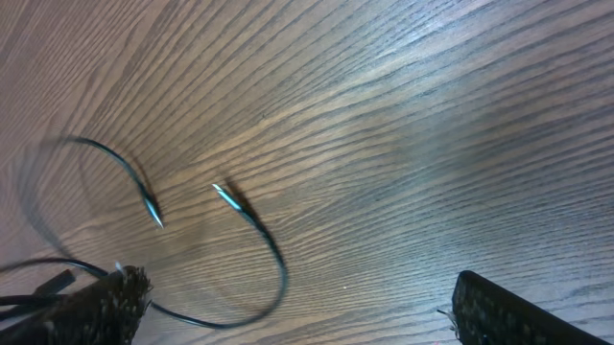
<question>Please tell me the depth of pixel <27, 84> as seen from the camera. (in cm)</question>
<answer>Somewhere near 34.8cm.</answer>
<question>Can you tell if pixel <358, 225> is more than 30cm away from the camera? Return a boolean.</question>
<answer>false</answer>
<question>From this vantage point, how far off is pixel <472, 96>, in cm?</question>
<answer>Roughly 16.5cm.</answer>
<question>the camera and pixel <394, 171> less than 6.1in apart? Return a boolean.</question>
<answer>false</answer>
